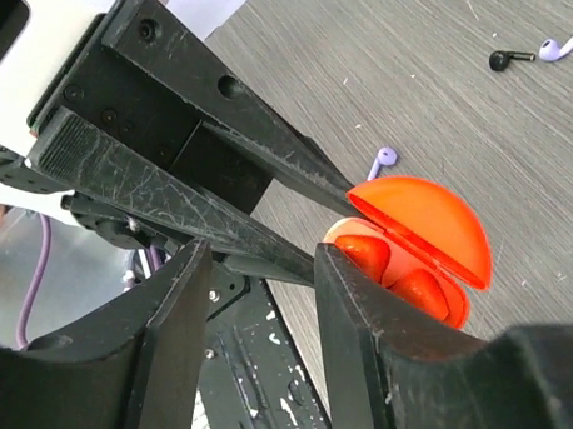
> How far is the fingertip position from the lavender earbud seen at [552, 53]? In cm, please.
33.0
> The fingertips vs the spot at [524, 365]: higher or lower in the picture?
higher
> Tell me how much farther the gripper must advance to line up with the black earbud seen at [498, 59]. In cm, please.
25.1
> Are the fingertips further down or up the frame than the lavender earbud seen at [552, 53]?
down
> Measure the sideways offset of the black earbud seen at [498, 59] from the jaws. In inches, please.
right: 7.3
